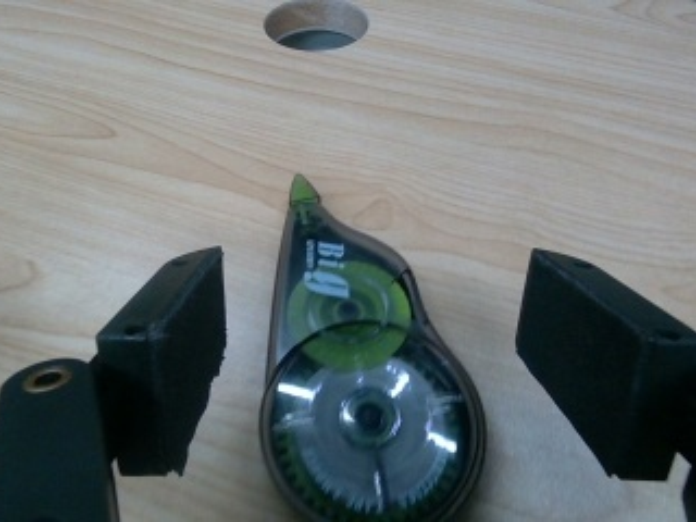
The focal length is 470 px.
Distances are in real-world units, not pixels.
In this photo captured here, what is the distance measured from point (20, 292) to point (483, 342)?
0.439ft

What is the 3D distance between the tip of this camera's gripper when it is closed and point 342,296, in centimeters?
0.9

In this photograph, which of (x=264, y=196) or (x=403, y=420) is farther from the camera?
(x=264, y=196)

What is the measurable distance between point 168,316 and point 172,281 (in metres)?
0.01

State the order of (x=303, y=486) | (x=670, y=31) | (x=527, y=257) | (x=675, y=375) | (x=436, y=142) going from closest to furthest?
(x=675, y=375)
(x=303, y=486)
(x=527, y=257)
(x=436, y=142)
(x=670, y=31)

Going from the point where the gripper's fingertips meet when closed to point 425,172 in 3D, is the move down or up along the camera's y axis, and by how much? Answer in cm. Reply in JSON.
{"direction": "up", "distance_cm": 3.7}

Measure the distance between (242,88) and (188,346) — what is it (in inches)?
5.79

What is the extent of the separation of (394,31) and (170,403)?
8.08 inches

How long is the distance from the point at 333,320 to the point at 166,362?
0.176ft

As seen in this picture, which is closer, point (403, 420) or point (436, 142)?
point (403, 420)

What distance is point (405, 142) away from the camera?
0.18 metres

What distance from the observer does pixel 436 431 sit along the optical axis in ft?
0.33

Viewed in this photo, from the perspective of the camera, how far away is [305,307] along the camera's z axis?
119mm

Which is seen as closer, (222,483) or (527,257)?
(222,483)

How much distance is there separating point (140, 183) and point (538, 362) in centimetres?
13.7

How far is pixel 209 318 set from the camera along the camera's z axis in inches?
3.45

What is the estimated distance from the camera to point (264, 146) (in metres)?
0.17

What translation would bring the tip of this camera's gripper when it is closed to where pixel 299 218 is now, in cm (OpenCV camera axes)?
(-1.8, -1.9, 2.5)

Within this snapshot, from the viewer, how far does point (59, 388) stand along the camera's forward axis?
0.06 m

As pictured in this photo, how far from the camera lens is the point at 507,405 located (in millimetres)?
119

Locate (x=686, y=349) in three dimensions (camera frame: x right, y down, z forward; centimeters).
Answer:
(4.7, 1.2, 6.7)

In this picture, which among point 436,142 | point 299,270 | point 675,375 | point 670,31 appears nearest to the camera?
point 675,375

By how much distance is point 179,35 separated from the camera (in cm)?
21.7

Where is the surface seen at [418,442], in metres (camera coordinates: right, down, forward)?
(0.015, 0.038, 0.099)

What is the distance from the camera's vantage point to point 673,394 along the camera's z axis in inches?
2.73

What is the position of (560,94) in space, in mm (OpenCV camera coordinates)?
(86, -68, 195)

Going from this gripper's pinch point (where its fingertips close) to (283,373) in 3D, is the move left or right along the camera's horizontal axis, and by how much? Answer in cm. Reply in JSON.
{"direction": "left", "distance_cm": 1.8}
